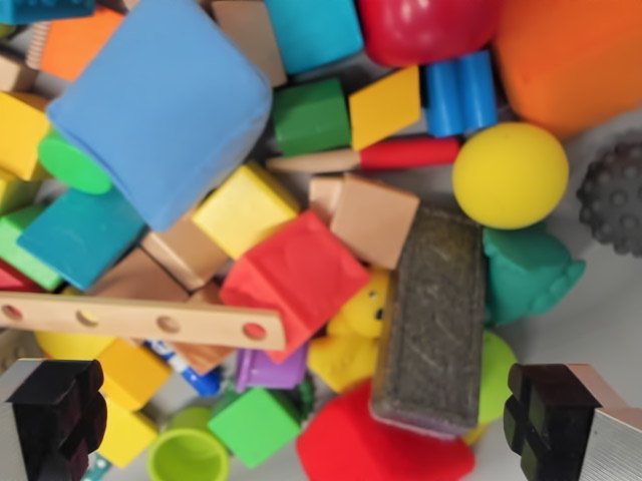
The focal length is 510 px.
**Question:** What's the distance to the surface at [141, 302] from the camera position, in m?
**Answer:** About 0.279 m.

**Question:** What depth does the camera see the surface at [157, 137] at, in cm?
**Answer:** About 24.4 cm.

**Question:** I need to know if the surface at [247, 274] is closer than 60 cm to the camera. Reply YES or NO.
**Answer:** YES.

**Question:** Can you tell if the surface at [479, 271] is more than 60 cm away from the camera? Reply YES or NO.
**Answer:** NO.

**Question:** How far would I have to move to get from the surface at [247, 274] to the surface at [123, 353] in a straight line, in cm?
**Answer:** About 12.0 cm.

